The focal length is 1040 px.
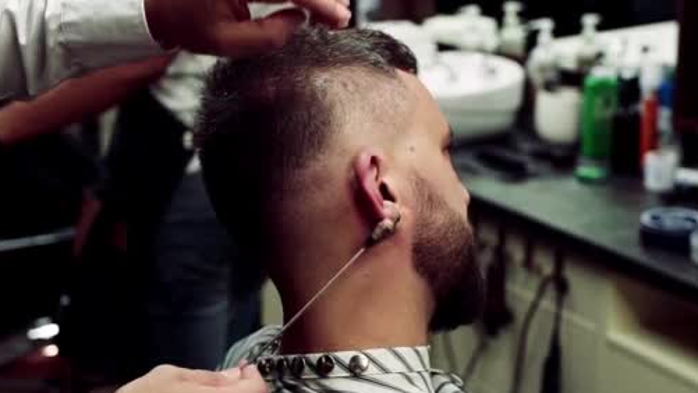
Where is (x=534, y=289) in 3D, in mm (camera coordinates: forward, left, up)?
(2521, -451, -226)

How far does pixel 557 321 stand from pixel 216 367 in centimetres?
84

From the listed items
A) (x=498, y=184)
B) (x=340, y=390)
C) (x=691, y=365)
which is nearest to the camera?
(x=340, y=390)

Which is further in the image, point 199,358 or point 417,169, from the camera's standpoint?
point 199,358

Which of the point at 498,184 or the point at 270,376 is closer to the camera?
the point at 270,376

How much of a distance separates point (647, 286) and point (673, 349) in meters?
0.14

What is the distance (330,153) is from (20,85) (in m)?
0.39

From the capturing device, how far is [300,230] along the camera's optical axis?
1.37m

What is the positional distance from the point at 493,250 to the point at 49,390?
4.89 ft

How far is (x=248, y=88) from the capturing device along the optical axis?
4.54 feet

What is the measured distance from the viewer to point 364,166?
132cm

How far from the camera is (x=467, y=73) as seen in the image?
293 cm

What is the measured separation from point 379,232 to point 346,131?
0.45ft

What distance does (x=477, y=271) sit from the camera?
1483mm

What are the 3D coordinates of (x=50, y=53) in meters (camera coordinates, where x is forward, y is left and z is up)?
(1.18, 0.34, 0.16)

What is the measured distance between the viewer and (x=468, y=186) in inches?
105

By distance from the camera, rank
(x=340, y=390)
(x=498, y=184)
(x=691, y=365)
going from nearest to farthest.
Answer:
(x=340, y=390) < (x=691, y=365) < (x=498, y=184)

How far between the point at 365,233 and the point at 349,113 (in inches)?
6.2

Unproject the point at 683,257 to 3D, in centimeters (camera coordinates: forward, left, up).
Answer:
(216, -70, -13)

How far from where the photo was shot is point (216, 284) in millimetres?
2228

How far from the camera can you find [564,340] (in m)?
2.46

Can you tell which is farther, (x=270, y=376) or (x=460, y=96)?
(x=460, y=96)

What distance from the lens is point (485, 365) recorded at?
274 centimetres
